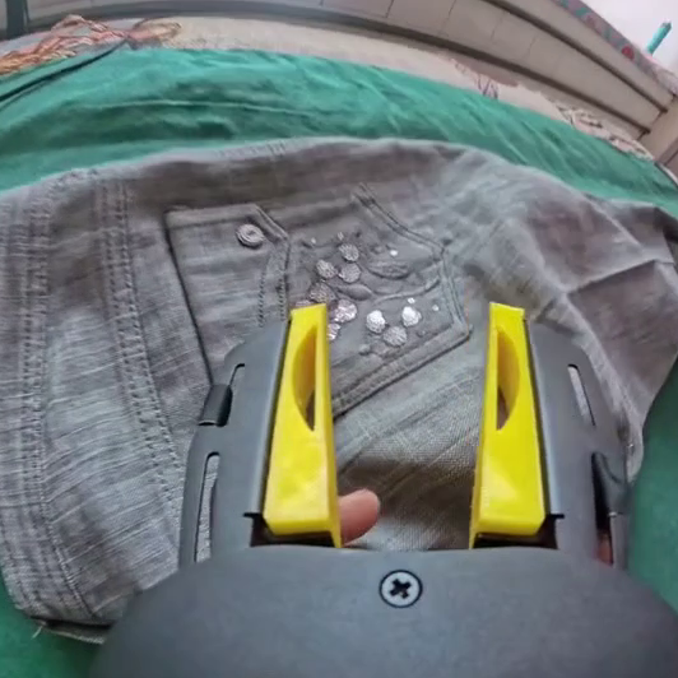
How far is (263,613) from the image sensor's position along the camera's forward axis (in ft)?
0.156

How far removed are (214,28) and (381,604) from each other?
801mm

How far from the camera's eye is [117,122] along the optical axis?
1.055ft

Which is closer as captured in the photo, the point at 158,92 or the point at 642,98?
the point at 158,92

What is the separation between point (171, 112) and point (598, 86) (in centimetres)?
234.0

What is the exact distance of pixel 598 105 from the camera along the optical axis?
1.544m

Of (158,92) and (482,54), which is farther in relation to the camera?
(482,54)

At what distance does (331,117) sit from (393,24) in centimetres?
112.9

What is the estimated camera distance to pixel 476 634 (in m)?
0.040

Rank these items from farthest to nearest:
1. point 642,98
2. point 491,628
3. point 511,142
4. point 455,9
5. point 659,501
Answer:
point 642,98, point 455,9, point 511,142, point 659,501, point 491,628

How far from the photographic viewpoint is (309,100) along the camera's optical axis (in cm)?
40.5

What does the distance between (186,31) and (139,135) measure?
0.361 m

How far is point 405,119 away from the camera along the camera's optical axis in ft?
1.453

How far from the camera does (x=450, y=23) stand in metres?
1.059

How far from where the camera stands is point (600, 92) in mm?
1450

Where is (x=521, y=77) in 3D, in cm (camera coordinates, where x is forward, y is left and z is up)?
(132.8, -85.4, 130.6)

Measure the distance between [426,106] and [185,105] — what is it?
347mm

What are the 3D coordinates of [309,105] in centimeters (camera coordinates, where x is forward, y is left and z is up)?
(40.3, 4.9, 29.4)

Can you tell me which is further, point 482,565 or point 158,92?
point 158,92

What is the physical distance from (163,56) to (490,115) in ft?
1.767

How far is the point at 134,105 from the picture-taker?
0.329 m

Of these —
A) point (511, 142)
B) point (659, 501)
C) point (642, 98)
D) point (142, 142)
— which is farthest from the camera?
point (642, 98)

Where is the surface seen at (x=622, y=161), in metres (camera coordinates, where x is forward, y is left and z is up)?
(0.667, -0.722, 0.464)
